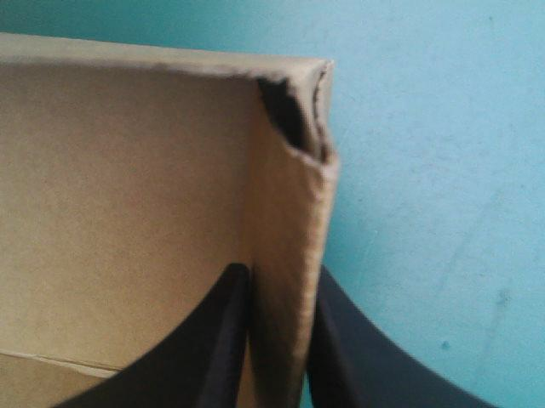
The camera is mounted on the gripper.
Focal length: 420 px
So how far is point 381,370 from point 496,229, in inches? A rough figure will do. 7 inches
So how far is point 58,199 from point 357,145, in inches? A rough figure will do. 6 inches
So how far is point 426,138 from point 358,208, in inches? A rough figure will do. 2 inches
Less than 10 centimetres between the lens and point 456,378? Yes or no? no
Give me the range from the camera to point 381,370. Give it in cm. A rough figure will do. 7 centimetres
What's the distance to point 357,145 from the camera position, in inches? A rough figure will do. 9 inches
